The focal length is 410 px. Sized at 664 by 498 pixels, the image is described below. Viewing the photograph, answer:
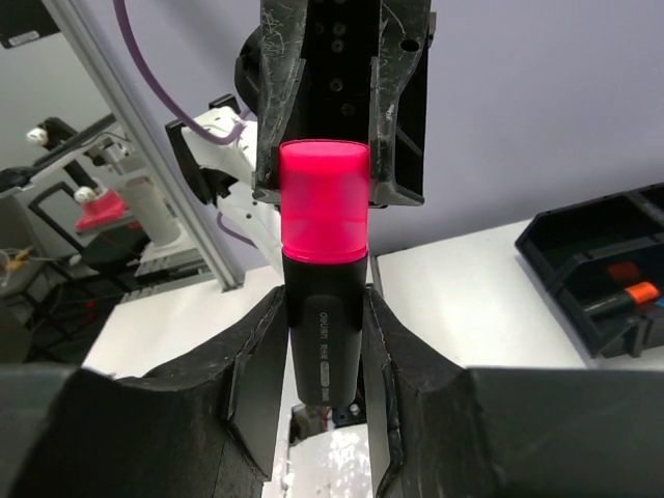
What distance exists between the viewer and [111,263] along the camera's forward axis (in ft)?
5.12

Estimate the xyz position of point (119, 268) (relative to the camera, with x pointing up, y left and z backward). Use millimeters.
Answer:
(-88, 875, -1599)

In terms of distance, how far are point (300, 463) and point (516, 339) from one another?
341mm

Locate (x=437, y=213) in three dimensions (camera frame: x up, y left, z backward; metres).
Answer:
(0.065, -0.191, -0.810)

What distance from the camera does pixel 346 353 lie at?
146mm

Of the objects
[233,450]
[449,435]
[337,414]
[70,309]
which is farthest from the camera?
[70,309]

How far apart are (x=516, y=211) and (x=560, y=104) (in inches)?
8.42

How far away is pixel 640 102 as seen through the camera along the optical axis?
2.295 feet

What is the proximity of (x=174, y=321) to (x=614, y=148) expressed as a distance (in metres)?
0.91

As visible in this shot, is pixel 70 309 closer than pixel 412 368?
No

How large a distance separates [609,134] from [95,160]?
1023 mm

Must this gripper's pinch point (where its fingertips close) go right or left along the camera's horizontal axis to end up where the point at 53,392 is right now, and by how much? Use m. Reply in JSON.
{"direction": "left", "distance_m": 0.018}

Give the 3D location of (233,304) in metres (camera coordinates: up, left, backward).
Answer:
(-0.117, 0.214, -0.813)

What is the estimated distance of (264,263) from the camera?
0.88m

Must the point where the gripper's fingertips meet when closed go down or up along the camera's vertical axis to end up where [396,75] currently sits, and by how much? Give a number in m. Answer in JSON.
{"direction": "up", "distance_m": 0.082}

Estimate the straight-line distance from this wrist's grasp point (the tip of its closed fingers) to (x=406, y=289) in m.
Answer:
0.59

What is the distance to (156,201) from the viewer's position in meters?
1.05

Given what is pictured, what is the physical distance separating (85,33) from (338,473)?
0.69m

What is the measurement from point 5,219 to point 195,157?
244.9 centimetres

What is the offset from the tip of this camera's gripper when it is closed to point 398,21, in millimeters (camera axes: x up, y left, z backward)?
(112, -30, -18)

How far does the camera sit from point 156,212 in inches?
41.56

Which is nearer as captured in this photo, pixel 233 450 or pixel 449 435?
pixel 449 435

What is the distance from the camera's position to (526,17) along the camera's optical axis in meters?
0.61

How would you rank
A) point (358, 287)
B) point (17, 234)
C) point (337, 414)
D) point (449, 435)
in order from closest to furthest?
point (449, 435) → point (358, 287) → point (337, 414) → point (17, 234)

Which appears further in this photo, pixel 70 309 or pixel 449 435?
pixel 70 309

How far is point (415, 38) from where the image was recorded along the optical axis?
16.5 centimetres

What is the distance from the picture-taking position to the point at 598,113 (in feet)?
2.32
